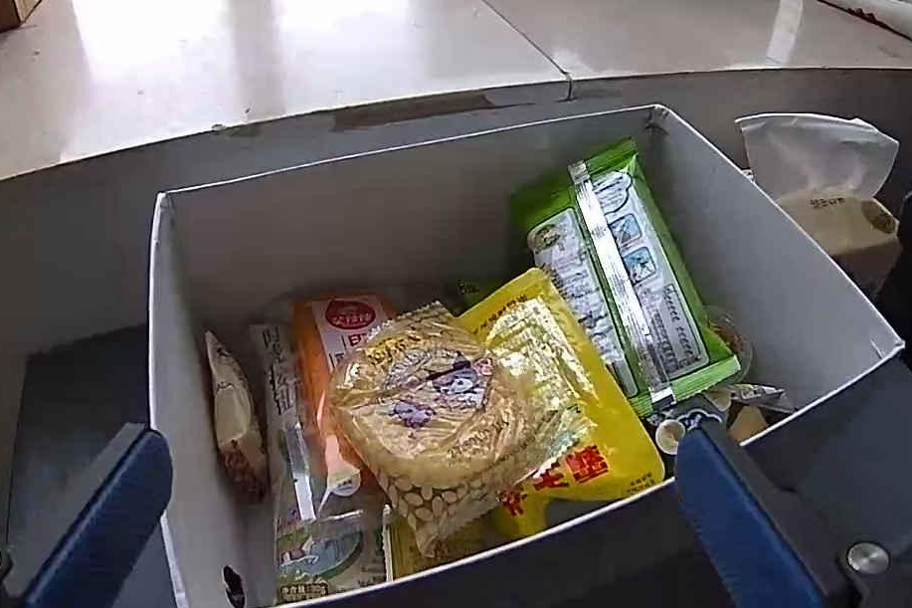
**Is the packet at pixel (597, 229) too big across to fit between gripper fingers set to 9 centimetres? Answer yes or no.**
No.

**left or right: which way should the packet move to be centred horizontally in the shot?**
Left.

**Moving the white box at pixel (426, 211) toward the packet: is that a move to the left or to the right in this view?**
Right.

**The packet at pixel (597, 229) needs to end up where the yellow bag at pixel (525, 323) is; how far left/right, up/down and forward/back should it go by the camera's axes? Use cm.**
Left 3.8 centimetres, down 4.5 centimetres, back 1.0 centimetres.

**can you tell me if the yellow bag at pixel (525, 323) is down or up from the white box at pixel (426, 211) in the picture?**
Down.

